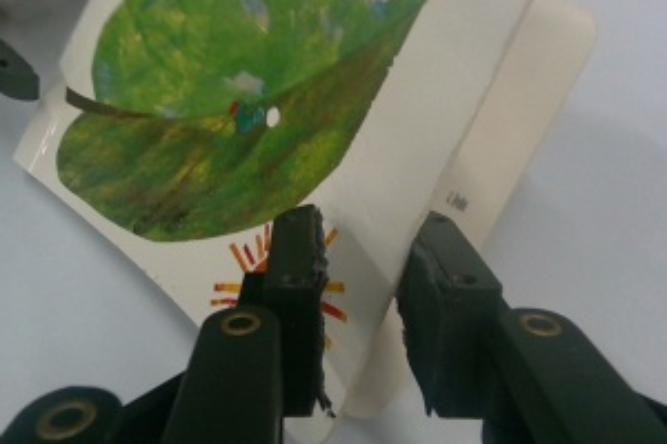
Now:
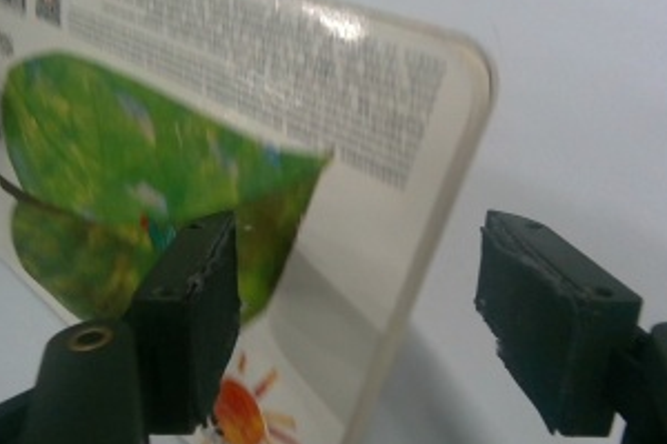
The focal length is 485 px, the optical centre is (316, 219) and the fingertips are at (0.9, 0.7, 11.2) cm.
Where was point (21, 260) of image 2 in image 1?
[60, 173]
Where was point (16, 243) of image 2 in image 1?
[62, 155]
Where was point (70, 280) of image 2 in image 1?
[122, 184]
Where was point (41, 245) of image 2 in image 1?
[97, 153]
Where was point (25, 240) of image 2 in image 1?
[76, 151]
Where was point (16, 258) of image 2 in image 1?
[55, 172]
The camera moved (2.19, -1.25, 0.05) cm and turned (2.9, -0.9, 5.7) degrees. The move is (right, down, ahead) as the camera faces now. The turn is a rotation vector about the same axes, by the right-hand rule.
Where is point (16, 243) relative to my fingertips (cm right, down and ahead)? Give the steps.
Match in image 1: (62, 155)
Lens distortion: small
Without the rotation = (62, 155) rotated by (-2.9, 0.9, -5.7) degrees = (69, 205)
Disparity in x = 69 − 16 = 53 px
Pixels from centre = 69 − 316 = -247 px
Depth = (focal length × move right − pixels from centre × move ahead) / disparity = (485 × 2.19 − (-247) × 0.05) / 53 = (1062.15 − (-12.35)) / 53 = 1074.5 / 53 = 20.3 cm
Right of the camera = (x − centre x) × depth / focal length = (16 − 316) × 20.3 / 485 = -12.6 cm
Down from the camera = (y − centre y) × depth / focal length = (243 − 219) × 20.3 / 485 = 1.0 cm
From the fingertips = (right, down, depth) − fingertips = (-12.6, 1.0, 20.3) − (0.9, 0.7, 11.2) = (-13.5, 0.3, 9.1) cm
If I closed now, would that point be between the fingertips? no
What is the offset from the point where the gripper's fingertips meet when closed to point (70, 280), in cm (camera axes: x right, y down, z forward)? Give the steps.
Match in image 1: (122, 184)
Lens distortion: small
Without the rotation = (122, 184) rotated by (-2.9, 0.9, -5.7) degrees = (130, 228)
Disparity in x = 130 − 70 = 60 px
Pixels from centre = 130 − 316 = -186 px
Depth = (focal length × move right − pixels from centre × move ahead) / disparity = (485 × 2.19 − (-186) × 0.05) / 60 = (1062.15 − (-9.3)) / 60 = 1071.45 / 60 = 17.9 cm
Right of the camera = (x − centre x) × depth / focal length = (70 − 316) × 17.9 / 485 = -9.1 cm
Down from the camera = (y − centre y) × depth / focal length = (280 − 219) × 17.9 / 485 = 2.3 cm
From the fingertips = (right, down, depth) − fingertips = (-9.1, 2.3, 17.9) − (0.9, 0.7, 11.2) = (-10.0, 1.6, 6.7) cm
If I closed now, would that point be between the fingertips? no
